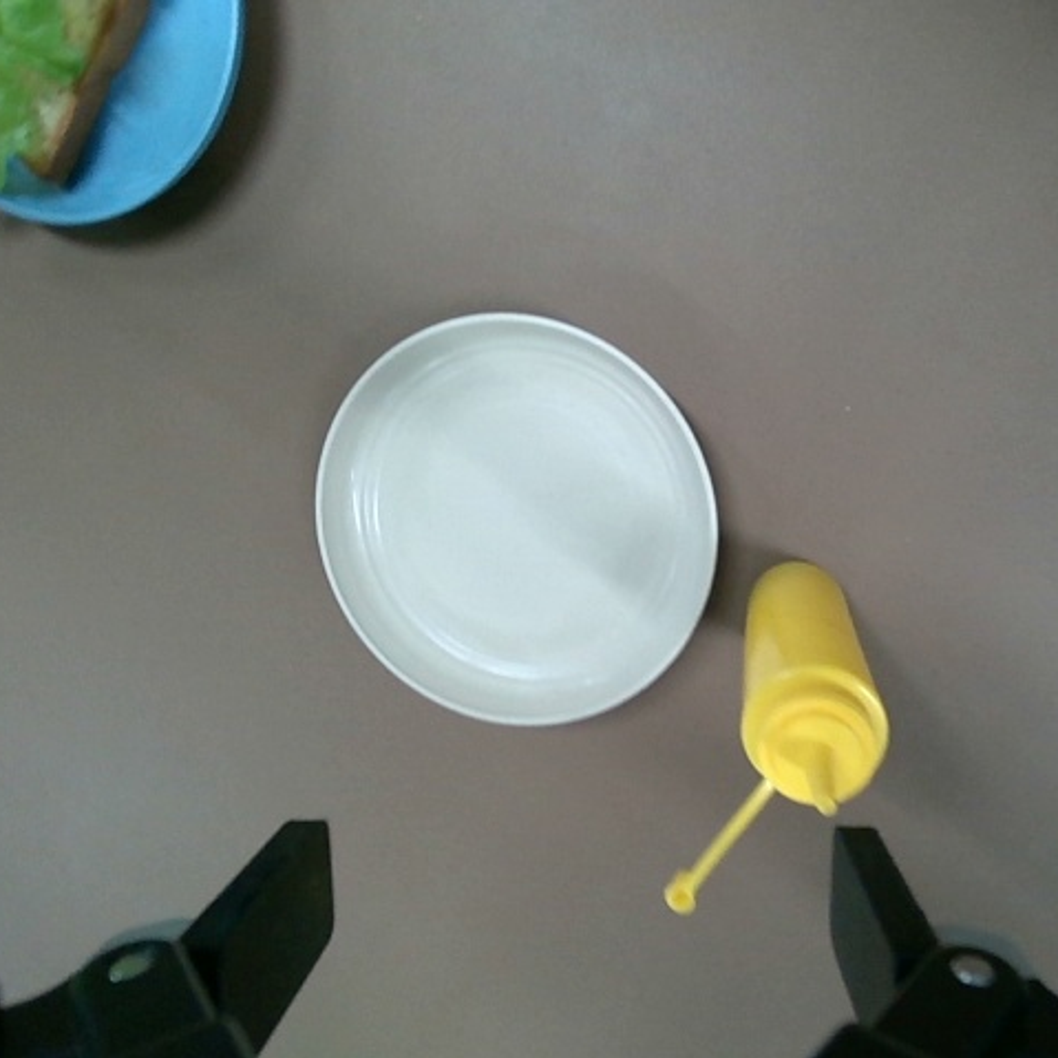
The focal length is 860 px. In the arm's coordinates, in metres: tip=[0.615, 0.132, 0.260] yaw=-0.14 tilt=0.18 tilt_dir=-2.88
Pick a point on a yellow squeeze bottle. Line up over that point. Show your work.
Yellow squeeze bottle: at (813, 729)
Where the gripper would land: (703, 568)
Offset right in the image: about 0.046 m
Offset up in the image: about -0.023 m
Image right, in the arm's axes = (cos(yaw), sin(yaw)) = (cos(-0.14), sin(-0.14)) = (0.990, -0.140)
Image up, in the arm's axes = (-sin(yaw), cos(yaw)) = (0.140, 0.990)
Move = offset right * image right + offset up * image up = 0.046 * (0.990, -0.140) + (-0.023) * (0.140, 0.990) = (0.042, -0.029) m
Goal = tip + move = (0.615, 0.132) + (0.042, -0.029) = (0.657, 0.103) m
Length of the move = sqrt(0.042^2 + (-0.029)^2) = 0.051 m
Lined up before the move (within 0.02 m)? 0.051 >= 0.02, so no
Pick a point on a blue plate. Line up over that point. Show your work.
Blue plate: at (171, 93)
Where the gripper would land: (703, 568)
Offset right in the image: about -0.257 m
Offset up in the image: about 0.225 m
Image right, in the arm's axes = (cos(yaw), sin(yaw)) = (cos(-0.14), sin(-0.14)) = (0.990, -0.140)
Image up, in the arm's axes = (-sin(yaw), cos(yaw)) = (0.140, 0.990)
Move = offset right * image right + offset up * image up = -0.257 * (0.990, -0.140) + 0.225 * (0.140, 0.990) = (-0.223, 0.259) m
Goal = tip + move = (0.615, 0.132) + (-0.223, 0.259) = (0.392, 0.391) m
Length of the move = sqrt((-0.223)^2 + 0.259^2) = 0.342 m
Lined up before the move (within 0.02 m)? 0.342 >= 0.02, so no
